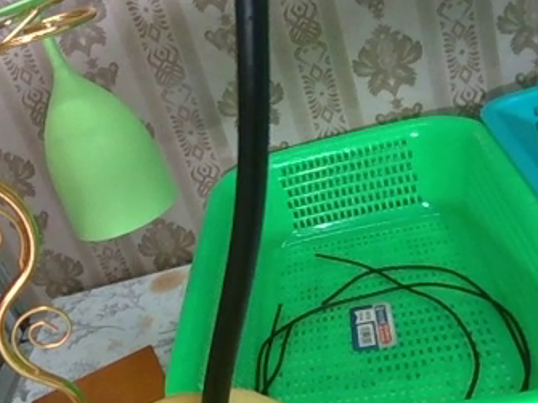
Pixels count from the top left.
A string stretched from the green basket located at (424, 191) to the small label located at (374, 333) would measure 19 cm.
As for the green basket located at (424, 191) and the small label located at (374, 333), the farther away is the green basket.
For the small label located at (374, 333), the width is 3 cm.
